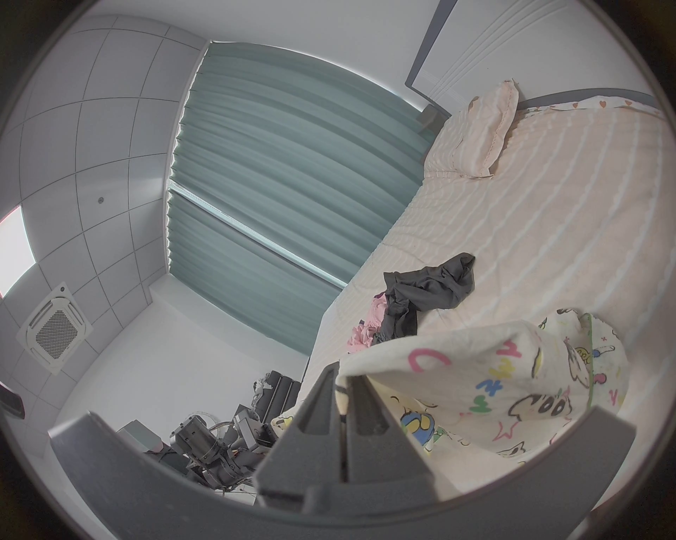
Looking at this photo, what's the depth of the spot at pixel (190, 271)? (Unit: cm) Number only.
232
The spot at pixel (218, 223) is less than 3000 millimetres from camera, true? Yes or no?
yes
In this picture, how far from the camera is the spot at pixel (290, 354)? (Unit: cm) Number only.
270
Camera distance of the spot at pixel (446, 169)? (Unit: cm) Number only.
72
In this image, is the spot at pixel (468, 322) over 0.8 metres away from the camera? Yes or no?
no
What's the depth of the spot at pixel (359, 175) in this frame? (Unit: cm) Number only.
144
